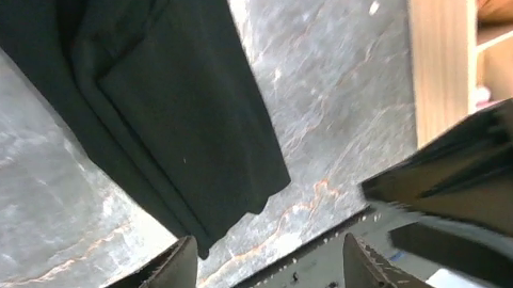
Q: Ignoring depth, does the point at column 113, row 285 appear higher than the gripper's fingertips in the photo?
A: No.
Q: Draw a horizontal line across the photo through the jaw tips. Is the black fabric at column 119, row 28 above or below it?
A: Above.
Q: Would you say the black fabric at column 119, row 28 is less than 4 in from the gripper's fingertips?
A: No.
